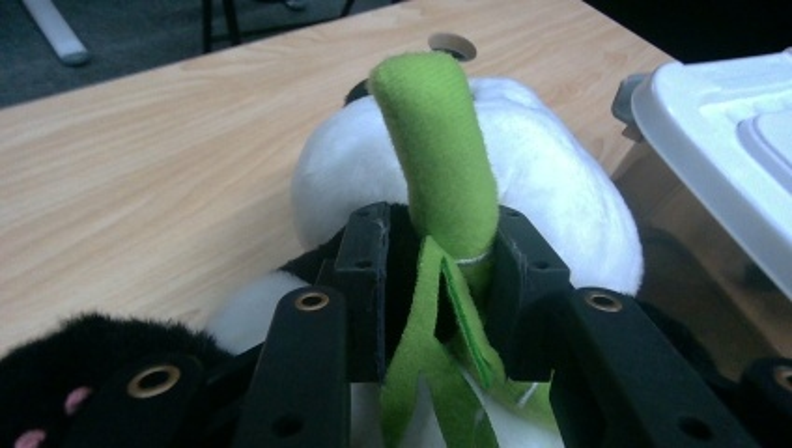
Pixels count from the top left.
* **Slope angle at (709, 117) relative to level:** 9 deg
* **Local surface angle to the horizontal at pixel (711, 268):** 79 deg
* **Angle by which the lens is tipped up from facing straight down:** 36 deg
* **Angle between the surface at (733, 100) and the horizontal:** 22 deg
